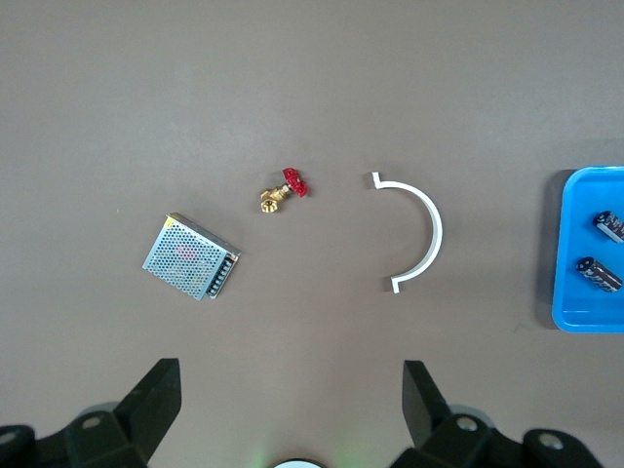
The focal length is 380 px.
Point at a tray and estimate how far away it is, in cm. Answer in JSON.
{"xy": [583, 309], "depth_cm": 62.5}
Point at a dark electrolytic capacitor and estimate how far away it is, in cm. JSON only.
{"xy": [588, 265], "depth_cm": 59.5}
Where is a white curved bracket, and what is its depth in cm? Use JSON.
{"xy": [436, 239], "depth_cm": 60.0}
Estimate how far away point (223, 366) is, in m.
0.679
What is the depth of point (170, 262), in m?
0.616
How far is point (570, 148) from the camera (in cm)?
58.6
